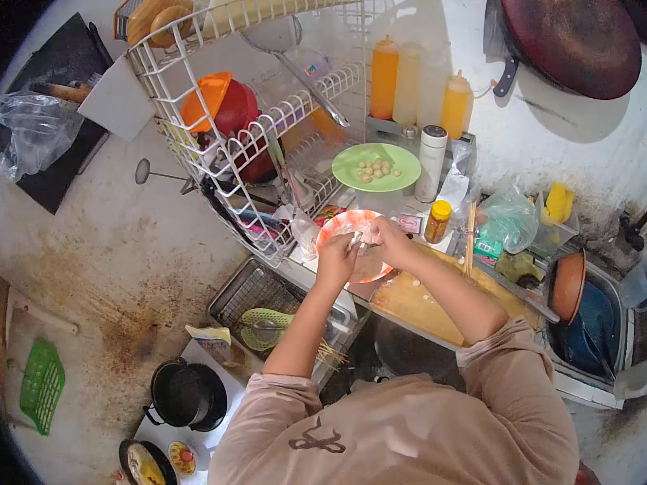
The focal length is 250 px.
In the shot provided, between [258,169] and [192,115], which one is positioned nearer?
[192,115]

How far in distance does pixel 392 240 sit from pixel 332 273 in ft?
0.384

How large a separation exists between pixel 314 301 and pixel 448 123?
0.524m

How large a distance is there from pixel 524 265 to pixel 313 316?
559 mm

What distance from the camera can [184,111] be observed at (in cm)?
41.3

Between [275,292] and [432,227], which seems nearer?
[432,227]

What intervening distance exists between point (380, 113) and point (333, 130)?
209 mm

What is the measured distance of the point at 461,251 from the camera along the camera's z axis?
1.884ft

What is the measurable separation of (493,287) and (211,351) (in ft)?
2.482

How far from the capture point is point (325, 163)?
677mm

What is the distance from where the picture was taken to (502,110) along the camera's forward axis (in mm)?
421

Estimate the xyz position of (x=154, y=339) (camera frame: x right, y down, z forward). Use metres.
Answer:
(-0.538, 0.297, 0.604)

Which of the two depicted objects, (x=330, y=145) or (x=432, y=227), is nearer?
(x=432, y=227)

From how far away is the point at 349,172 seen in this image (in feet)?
1.796

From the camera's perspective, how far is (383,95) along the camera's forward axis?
558mm

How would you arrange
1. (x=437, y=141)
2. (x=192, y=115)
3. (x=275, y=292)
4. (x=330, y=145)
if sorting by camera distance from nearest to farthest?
(x=192, y=115) < (x=437, y=141) < (x=330, y=145) < (x=275, y=292)

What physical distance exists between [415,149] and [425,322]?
1.338 feet

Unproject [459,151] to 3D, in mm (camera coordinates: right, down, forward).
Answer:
(318, -221, 500)

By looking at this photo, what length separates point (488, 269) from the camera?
0.500m

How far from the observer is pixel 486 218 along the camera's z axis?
1.817 feet

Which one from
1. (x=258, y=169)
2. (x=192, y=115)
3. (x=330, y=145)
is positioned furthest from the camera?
(x=330, y=145)

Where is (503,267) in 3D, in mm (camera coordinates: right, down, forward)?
(453, 62, 507)

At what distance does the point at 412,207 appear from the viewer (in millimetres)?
668
